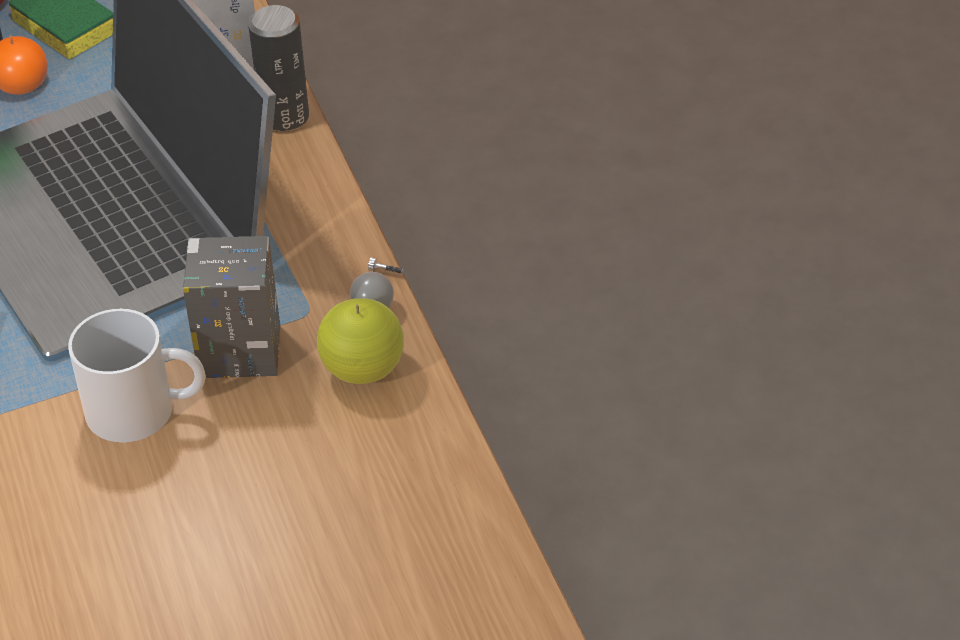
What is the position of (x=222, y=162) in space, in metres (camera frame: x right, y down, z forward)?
(-0.254, -0.155, 1.958)

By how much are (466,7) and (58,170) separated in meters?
1.753

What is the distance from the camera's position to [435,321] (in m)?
3.143

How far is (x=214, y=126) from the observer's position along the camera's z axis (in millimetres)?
1952

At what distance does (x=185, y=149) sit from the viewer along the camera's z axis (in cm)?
202.9

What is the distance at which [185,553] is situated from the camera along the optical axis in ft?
5.677

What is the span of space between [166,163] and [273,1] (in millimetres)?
1724

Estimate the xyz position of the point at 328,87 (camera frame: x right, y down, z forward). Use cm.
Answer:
(-27.2, -41.7, 355.8)

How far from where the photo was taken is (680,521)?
2.852 m

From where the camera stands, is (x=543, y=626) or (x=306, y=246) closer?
(x=543, y=626)

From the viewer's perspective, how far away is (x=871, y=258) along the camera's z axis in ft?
10.579

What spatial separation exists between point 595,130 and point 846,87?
46.4cm

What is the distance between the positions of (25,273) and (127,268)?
101 millimetres

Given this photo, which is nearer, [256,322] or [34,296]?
[256,322]

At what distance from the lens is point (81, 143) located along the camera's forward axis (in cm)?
209.7

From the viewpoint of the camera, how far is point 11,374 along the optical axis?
1.883 metres
